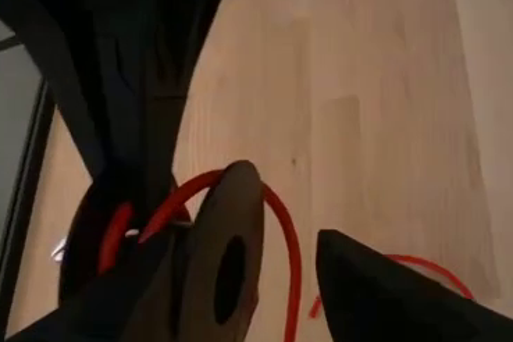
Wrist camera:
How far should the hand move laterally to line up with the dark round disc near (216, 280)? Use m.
0.008 meters left
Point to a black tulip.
not in view
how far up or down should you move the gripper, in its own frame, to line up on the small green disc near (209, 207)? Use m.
not found
